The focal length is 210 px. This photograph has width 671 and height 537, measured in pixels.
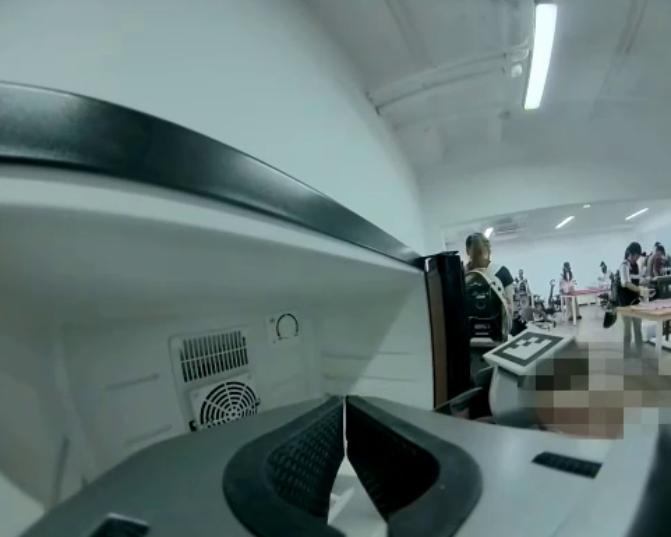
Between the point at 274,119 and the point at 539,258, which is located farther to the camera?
the point at 539,258

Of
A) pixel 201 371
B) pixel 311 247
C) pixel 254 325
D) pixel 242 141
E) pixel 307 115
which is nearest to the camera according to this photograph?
pixel 311 247

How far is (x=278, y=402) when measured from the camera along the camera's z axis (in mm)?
273

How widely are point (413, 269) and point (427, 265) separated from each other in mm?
63

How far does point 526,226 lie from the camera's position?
339.4 cm

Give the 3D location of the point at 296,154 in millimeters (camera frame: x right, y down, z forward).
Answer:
(-112, -330, 576)

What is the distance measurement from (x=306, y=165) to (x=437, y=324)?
1.859 ft

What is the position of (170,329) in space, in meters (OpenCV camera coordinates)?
(-0.173, 0.059, 0.182)

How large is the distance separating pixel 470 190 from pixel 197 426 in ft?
11.097

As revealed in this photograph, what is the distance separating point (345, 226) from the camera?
10.9 centimetres

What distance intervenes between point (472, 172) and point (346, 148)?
8.545 feet

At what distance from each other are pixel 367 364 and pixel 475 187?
3187 mm

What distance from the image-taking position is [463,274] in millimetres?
268

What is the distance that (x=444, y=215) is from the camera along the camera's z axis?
9.051 feet

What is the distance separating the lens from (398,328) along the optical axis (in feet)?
0.904

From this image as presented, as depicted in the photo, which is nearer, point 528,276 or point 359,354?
point 359,354

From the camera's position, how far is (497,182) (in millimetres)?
2375

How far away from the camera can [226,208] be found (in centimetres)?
5.7

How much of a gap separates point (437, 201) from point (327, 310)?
10.002 feet

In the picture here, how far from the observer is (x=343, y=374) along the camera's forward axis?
317 millimetres

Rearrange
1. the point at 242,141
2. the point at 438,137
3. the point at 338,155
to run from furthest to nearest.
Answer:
the point at 438,137 → the point at 338,155 → the point at 242,141

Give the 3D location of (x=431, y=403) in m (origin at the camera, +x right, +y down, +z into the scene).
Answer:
(0.136, 0.188, 0.242)

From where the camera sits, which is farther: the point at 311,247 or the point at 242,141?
the point at 242,141
